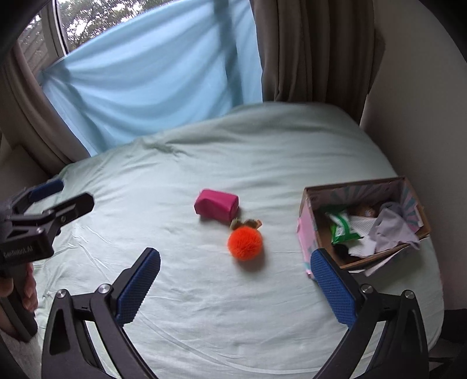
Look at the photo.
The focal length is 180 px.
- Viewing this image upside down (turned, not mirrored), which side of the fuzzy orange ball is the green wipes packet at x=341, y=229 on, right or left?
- Left.
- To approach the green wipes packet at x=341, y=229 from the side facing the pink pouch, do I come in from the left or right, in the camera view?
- Left.
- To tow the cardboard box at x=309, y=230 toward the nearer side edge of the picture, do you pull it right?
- Yes.
